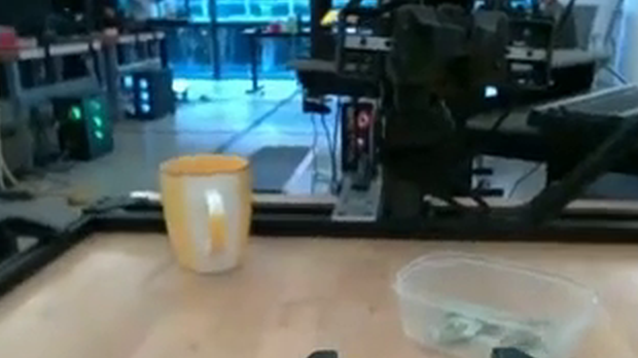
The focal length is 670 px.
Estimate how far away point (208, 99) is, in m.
5.58
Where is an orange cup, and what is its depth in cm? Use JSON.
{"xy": [206, 212], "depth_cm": 60.7}
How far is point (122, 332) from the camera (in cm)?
52.5
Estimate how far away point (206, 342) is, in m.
0.51
